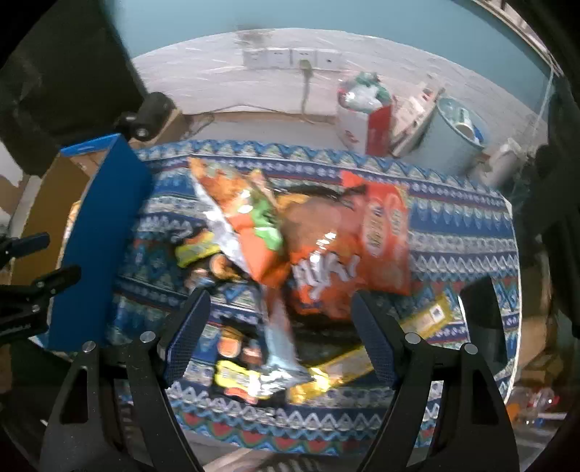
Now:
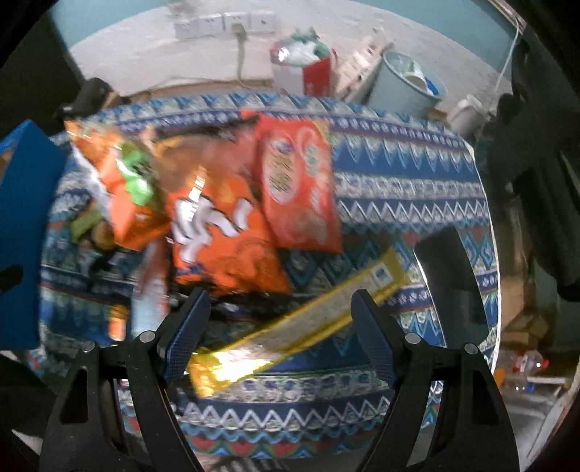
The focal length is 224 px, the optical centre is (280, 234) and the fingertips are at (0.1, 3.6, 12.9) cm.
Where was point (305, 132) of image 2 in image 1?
[391, 197]
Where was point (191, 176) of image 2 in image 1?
[322, 235]
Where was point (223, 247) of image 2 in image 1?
[339, 289]
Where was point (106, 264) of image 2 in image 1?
[215, 290]
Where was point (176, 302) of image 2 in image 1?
[293, 327]
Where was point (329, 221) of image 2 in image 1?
[404, 271]
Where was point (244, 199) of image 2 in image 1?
[356, 254]
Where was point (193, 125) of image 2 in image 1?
[295, 175]
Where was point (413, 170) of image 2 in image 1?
[463, 228]
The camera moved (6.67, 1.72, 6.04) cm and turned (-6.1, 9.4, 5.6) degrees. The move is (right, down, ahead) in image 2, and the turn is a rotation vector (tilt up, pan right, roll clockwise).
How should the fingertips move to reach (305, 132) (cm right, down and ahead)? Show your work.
Same point in image 1: (391, 197)
Lens distortion: too large to triangulate
Depth by eye ~ 21.0 cm
Right of the camera ~ 2.5 cm
Down from the camera ~ -10.3 cm
Offset = (right, down, depth) - fingertips = (2.5, -10.3, 21.0) - (0.1, 3.6, 12.9) = (2.4, -13.9, 8.1) cm
Between the fingers? no
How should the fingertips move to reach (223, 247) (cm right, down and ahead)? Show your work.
Same point in image 1: (339, 289)
Lens distortion: small
With the camera's turn undone = (339, 289) rotated by (6.1, -9.4, -5.6) degrees = (304, 259)
Parallax in x = 304 - 223 = 81 px
Pixels from centre = 304 - 280 = 24 px
Depth = (focal length * move right - pixels from centre * move ahead) / parallax = (224 * 6.67 - 24 * 6.04) / 81 = (1494.08 - 144.96) / 81 = 1349.12 / 81 = 16.7 cm
Right of the camera = (x - centre x) * depth / focal length = (223 - 280) * 16.7 / 224 = -4.2 cm
Down from the camera = (y - centre y) * depth / focal length = (247 - 234) * 16.7 / 224 = 1.0 cm
Offset = (right, down, depth) - fingertips = (-4.2, 1.0, 16.7) - (0.1, 3.6, 12.9) = (-4.3, -2.6, 3.8) cm
Between the fingers? no
